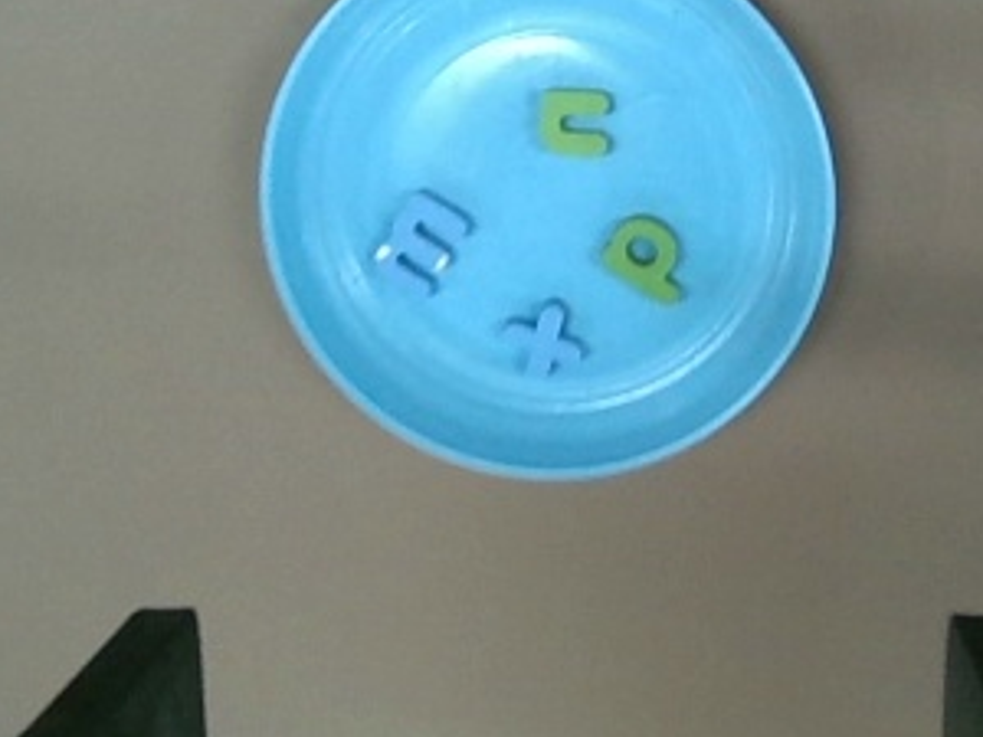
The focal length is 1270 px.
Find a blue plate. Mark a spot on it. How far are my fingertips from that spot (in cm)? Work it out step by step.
Where the fingertips would meet: pixel (572, 687), depth ≈ 16.4 cm
Blue plate: pixel (552, 194), depth ≈ 45.9 cm
Forward = object depth − fingertip depth = 45.9 − 16.4 = 29.5 cm
Right of the fingertips ≈ -2.6 cm
Down from the fingertips ≈ -6.7 cm
Distance = √(forward² + right² + down²) = √(29.5² + (-2.6)² + (-6.7)²) = 30.4 cm
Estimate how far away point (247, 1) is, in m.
0.453
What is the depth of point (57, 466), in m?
0.495
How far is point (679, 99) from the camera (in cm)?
45.0
